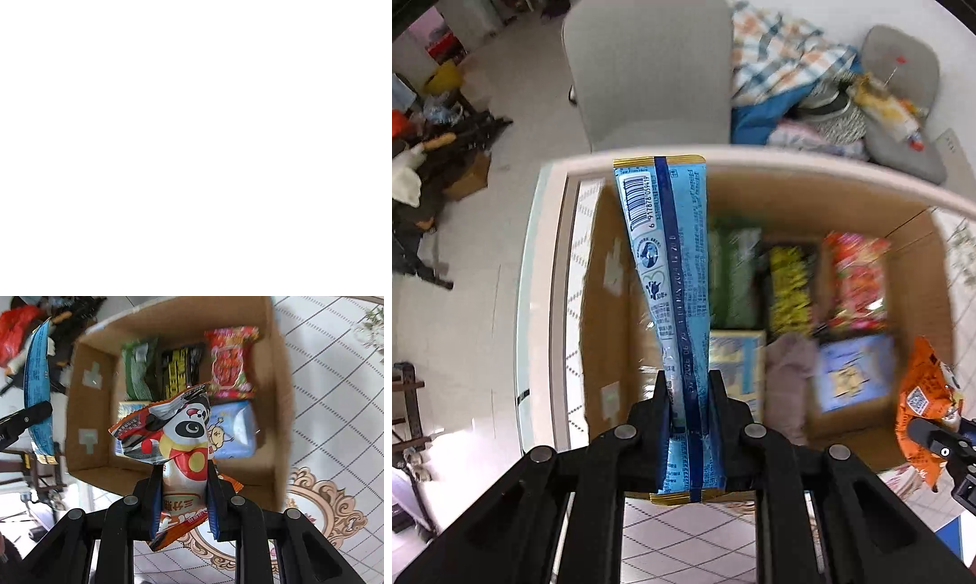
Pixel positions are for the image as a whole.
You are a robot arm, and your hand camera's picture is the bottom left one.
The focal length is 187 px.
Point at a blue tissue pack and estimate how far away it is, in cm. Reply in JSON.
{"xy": [233, 429], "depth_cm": 23.2}
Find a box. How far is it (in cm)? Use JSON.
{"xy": [89, 375], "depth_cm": 32.6}
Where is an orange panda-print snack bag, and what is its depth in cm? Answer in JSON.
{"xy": [175, 432], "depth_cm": 10.8}
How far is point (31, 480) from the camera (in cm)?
136.6
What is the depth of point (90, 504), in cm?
40.8
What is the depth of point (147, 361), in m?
0.290
